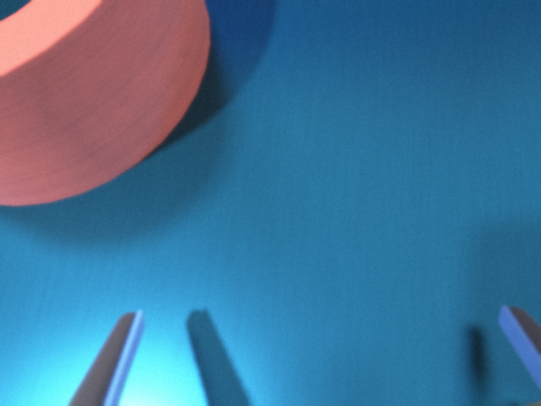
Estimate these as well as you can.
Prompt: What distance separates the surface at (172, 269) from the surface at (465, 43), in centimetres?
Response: 9.9 cm

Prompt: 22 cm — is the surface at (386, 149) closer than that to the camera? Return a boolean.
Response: True

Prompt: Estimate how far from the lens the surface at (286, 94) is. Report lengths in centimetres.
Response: 13.8 cm

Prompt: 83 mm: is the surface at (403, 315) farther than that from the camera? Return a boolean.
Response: True

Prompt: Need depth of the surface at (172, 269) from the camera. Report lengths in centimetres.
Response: 12.4 cm

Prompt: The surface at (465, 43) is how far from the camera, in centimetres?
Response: 13.8 cm

